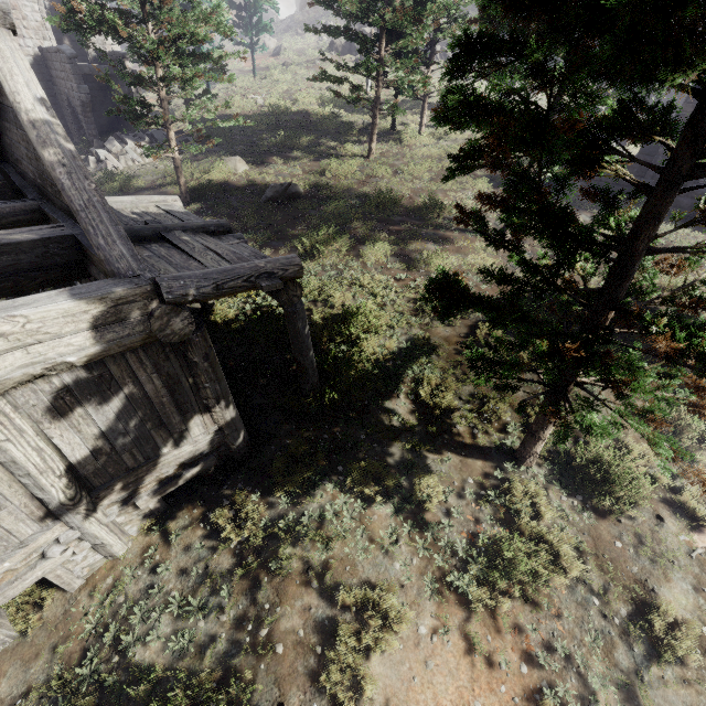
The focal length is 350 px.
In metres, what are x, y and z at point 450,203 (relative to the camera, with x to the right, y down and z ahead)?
(4.59, -7.03, 16.59)

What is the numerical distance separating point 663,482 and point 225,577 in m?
8.60

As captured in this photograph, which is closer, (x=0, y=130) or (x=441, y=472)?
(x=441, y=472)

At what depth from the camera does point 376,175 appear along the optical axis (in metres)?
18.6

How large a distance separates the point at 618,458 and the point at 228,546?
7963mm

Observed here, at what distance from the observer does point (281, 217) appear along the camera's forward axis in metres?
15.1

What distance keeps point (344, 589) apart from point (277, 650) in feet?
3.86

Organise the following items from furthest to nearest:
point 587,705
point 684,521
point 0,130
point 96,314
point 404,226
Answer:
point 404,226
point 0,130
point 684,521
point 587,705
point 96,314

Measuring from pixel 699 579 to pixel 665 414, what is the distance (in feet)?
10.8

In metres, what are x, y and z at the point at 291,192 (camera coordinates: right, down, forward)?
(-2.83, -7.41, 16.30)

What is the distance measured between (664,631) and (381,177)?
19196mm

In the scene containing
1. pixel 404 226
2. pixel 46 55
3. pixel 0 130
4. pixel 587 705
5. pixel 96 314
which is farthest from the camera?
pixel 46 55

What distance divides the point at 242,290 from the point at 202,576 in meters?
4.68

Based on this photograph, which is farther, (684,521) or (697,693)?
(684,521)

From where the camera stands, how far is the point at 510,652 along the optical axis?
521 cm

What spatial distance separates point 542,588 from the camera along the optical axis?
5758mm

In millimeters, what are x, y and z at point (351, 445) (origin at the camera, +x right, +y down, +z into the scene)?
(-34, 1914, 7336)

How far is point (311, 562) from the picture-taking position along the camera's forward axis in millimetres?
5707

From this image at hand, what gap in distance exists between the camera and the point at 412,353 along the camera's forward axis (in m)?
9.34

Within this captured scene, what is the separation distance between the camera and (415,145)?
22391 millimetres

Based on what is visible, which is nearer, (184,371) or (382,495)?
(184,371)

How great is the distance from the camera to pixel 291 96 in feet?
96.7

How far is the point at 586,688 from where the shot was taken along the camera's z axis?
4.97 metres
